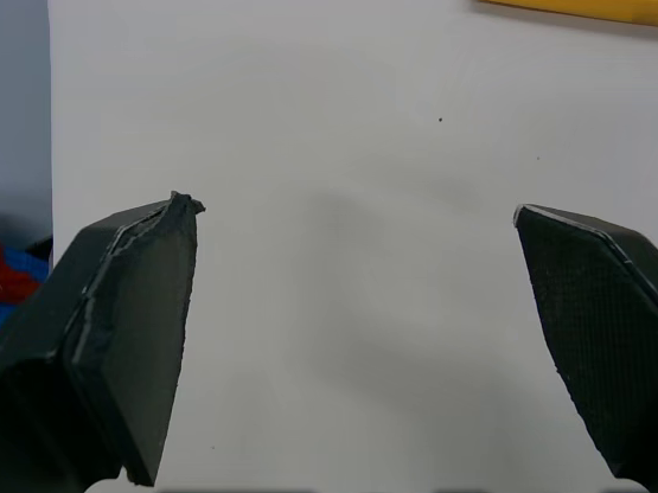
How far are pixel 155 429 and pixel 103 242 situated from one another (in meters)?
0.029

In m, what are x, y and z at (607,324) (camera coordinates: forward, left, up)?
(0.069, -0.042, -0.012)

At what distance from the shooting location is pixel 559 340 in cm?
8.2

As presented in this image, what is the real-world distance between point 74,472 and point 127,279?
27mm

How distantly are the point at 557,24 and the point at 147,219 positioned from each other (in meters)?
0.192

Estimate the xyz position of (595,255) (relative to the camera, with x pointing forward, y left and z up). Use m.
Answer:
(0.072, -0.041, -0.001)

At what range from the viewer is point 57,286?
60 millimetres

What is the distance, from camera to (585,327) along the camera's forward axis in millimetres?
74

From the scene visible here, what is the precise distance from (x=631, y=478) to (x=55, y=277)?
0.084m

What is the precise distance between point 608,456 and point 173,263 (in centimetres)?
7.6

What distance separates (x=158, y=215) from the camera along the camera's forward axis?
0.266 ft

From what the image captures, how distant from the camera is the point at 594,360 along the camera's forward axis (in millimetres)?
72

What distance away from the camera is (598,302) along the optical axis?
0.233 feet

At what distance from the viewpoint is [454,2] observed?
22.0 centimetres

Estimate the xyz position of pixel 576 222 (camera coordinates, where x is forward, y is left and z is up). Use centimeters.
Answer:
(7.9, -4.2, 0.4)

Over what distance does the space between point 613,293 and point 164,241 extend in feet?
0.230

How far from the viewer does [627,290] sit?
0.212 feet

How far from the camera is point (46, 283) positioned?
0.199 feet
